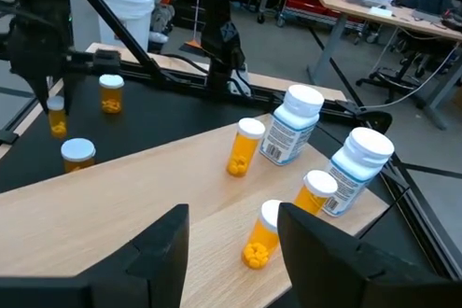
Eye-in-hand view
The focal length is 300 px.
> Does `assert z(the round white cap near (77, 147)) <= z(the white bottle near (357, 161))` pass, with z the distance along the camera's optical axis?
no
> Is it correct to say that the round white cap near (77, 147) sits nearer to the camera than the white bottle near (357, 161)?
no
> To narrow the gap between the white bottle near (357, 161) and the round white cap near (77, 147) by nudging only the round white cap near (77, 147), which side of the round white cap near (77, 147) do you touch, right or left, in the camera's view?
left
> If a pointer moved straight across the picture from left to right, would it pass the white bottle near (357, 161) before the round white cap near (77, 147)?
no
